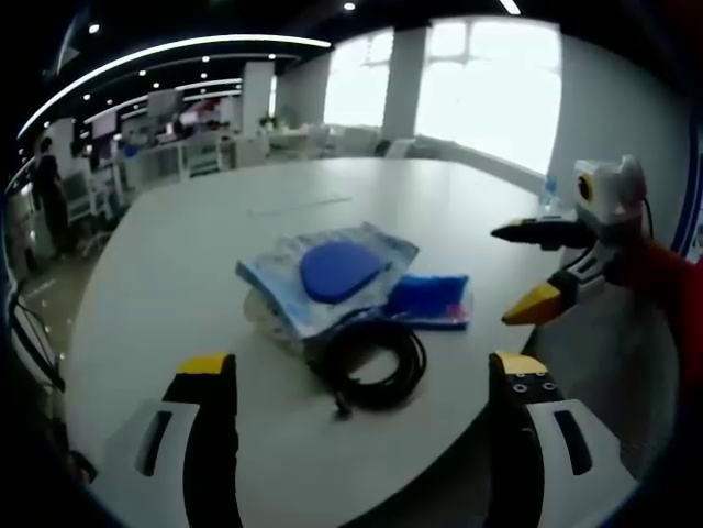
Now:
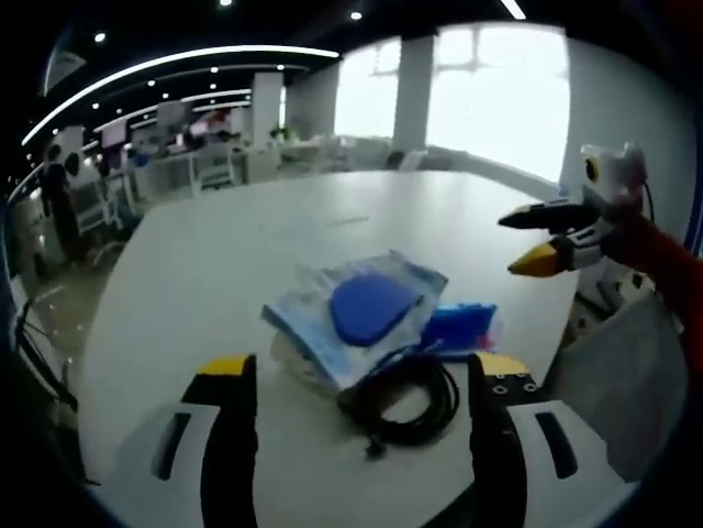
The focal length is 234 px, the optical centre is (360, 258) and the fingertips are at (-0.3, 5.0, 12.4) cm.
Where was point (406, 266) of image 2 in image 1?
[379, 236]
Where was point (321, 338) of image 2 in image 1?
[289, 293]
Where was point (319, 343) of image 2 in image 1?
[286, 297]
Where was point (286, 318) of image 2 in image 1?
[258, 274]
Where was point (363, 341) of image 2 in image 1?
[328, 298]
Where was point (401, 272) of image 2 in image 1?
[373, 241]
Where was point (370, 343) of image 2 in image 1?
[336, 301]
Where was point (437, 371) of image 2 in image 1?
[407, 336]
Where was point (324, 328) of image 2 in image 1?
[293, 285]
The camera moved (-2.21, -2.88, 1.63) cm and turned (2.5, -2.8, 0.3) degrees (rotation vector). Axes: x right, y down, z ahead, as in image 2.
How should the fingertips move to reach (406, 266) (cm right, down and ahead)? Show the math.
Same point in image 1: (379, 236)
Lens distortion: small
With the camera's turn undone = (379, 236) rotated by (-2.5, 2.8, -0.3) degrees = (390, 246)
Parallax in y = 246 - 266 = -20 px
Pixels from centre = 246 - 258 = -12 px
Depth = (focal length × move down - pixels from centre × move ahead) / parallax = (234 × (-2.88) - (-12) × 1.63) / (-20) = (-673.92 - (-19.56)) / (-20) = -654.36 / (-20) = 32.7 cm
Right of the camera = (x - centre x) × depth / focal length = (406 - 360) × 32.7 / 234 = 6.4 cm
Down from the camera = (y - centre y) × depth / focal length = (266 - 258) × 32.7 / 234 = 1.1 cm
From the fingertips = (right, down, depth) - fingertips = (6.4, 1.1, 32.7) - (-0.3, 5.0, 12.4) = (6.7, -3.9, 20.3) cm
If I closed now, would that point be between the fingertips? no
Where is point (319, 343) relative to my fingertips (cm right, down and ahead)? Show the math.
Same point in image 1: (286, 297)
Lens distortion: too large to triangulate
Depth by eye ≈ 19.3 cm
Right of the camera ≈ -3.6 cm
Down from the camera ≈ 7.4 cm
From the fingertips = (right, down, depth) - fingertips = (-3.6, 7.4, 19.3) - (-0.3, 5.0, 12.4) = (-3.3, 2.4, 6.9) cm
If I closed now, would that point be between the fingertips? no
